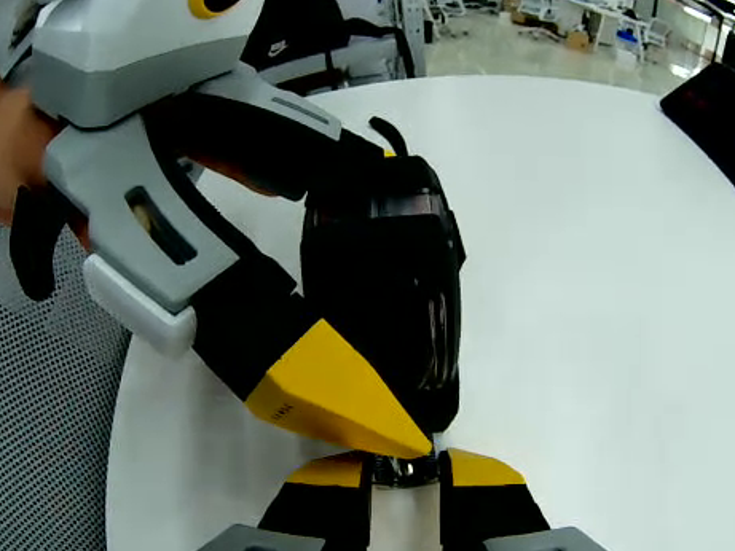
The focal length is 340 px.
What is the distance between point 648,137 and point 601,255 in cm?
21.7

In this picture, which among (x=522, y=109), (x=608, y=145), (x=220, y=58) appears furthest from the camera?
(x=522, y=109)

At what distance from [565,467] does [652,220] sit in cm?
18.5

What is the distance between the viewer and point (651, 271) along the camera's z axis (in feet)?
0.497

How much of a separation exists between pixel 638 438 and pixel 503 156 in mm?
216

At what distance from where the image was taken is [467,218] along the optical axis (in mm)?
200

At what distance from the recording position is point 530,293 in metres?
0.160

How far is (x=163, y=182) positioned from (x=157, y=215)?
0.039 ft

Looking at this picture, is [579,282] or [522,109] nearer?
[579,282]

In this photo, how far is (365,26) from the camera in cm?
74.9

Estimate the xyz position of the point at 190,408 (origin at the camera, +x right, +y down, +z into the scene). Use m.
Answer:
(-0.096, 0.069, 0.153)

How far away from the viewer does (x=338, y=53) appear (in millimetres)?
776

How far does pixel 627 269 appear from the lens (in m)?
0.156

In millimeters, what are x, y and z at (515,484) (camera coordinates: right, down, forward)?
(38, 57, 72)

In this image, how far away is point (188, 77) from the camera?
0.326 feet

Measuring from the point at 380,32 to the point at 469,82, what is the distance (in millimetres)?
606

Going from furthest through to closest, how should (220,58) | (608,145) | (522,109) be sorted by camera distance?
1. (522,109)
2. (608,145)
3. (220,58)

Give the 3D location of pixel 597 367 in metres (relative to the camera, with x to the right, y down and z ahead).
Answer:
(0.107, 0.043, 0.129)

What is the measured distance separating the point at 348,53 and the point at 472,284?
87.1cm

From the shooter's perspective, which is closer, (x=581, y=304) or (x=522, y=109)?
(x=581, y=304)

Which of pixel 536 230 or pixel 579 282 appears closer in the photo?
pixel 579 282

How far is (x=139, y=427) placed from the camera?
0.487 ft

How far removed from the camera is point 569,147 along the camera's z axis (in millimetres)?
237
